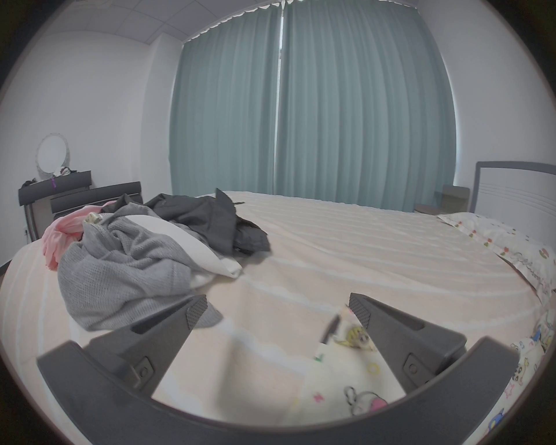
Q1. How far does the spot at (x=402, y=205) lie from the point of view of this shot?
A1. About 101.8 cm.

Q2. Is it the case that the spot at (x=318, y=136) lies farther from the camera than the spot at (x=161, y=139)?
A2. No.

Q3. I'm checking: the spot at (x=358, y=173) further than 200 cm from the camera?
A3. No.

